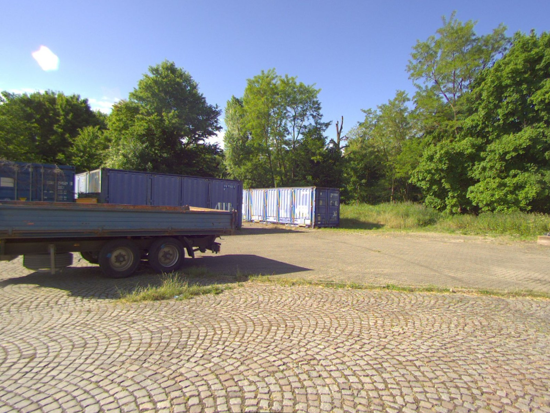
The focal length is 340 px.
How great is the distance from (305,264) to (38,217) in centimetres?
577

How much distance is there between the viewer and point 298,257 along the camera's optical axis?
9512 mm

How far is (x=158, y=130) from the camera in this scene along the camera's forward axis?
31910 millimetres

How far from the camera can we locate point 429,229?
20.6 metres

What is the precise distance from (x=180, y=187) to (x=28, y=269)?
970cm

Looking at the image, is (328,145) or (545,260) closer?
(545,260)

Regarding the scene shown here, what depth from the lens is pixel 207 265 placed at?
776 centimetres

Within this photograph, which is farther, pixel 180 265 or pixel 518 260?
pixel 518 260

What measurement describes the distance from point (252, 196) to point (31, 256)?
2113cm

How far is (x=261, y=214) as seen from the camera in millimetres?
25814

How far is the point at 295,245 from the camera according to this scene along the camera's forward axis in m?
11.8

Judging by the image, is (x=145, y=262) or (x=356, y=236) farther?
(x=356, y=236)

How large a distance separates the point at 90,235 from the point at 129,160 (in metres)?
23.4

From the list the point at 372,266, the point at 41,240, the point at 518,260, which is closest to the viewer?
the point at 41,240

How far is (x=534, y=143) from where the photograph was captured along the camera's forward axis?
947 inches

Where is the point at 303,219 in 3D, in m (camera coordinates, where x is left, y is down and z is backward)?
(-1.85, 0.81, -22.55)

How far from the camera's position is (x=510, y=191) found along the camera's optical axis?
82.9 feet

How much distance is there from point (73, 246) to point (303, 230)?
12368 millimetres

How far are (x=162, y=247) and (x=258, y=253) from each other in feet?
10.4

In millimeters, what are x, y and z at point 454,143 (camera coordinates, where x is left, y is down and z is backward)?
(-15294, -5145, -29383)

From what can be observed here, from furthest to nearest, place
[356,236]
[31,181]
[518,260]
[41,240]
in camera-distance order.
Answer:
[356,236] → [31,181] → [518,260] → [41,240]

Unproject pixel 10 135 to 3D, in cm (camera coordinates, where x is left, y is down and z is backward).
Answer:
(2470, -636, -3078)

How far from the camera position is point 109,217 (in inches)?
250
